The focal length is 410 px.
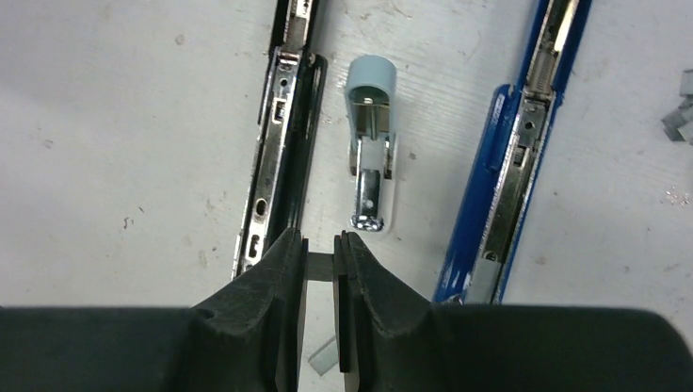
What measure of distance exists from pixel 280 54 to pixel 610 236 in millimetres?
208

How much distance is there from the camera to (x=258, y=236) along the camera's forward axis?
0.764ft

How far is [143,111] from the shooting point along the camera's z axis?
10.54 inches

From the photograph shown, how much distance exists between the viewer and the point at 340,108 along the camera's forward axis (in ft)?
0.81

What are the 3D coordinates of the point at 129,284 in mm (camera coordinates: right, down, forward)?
(-155, 63, 285)

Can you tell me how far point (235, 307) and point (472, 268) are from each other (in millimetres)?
166

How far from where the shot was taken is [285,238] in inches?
5.15

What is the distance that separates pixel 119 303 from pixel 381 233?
0.20 m

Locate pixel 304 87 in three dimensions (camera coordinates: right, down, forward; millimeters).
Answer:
(-24, -61, 229)

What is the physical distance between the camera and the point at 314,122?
24.5cm

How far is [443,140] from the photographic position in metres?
0.24

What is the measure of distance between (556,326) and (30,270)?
372 millimetres

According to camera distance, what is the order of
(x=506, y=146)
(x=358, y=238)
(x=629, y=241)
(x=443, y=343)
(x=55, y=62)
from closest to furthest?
1. (x=443, y=343)
2. (x=358, y=238)
3. (x=506, y=146)
4. (x=629, y=241)
5. (x=55, y=62)

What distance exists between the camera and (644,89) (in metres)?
0.22

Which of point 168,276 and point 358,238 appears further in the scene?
point 168,276

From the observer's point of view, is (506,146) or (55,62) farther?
(55,62)

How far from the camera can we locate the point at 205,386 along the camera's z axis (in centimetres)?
4.2

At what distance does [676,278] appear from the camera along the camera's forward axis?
0.23m

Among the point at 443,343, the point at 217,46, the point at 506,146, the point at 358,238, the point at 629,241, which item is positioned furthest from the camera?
the point at 217,46

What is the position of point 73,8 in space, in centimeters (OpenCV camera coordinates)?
(-18.7, -12.9, 26.7)

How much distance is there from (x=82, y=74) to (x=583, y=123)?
0.32m

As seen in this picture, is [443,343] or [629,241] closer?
[443,343]

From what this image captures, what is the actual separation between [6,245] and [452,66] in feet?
1.14
